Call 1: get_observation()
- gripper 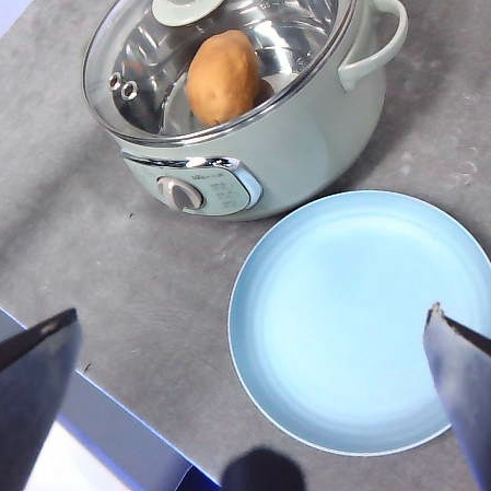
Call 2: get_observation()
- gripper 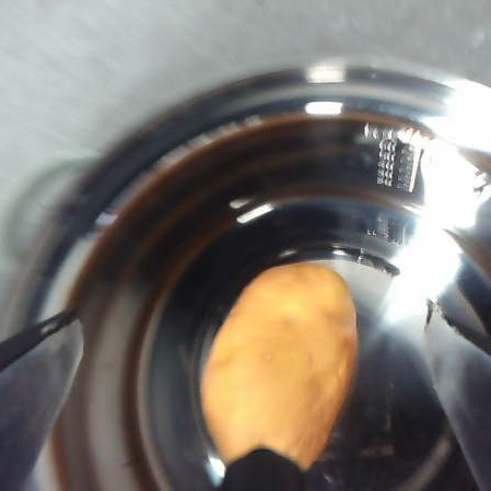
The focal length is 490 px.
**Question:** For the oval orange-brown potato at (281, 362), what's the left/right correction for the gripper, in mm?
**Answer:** 11 to the right

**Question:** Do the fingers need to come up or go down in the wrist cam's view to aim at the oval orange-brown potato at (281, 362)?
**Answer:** down

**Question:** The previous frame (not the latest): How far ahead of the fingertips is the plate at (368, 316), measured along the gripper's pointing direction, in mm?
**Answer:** 211

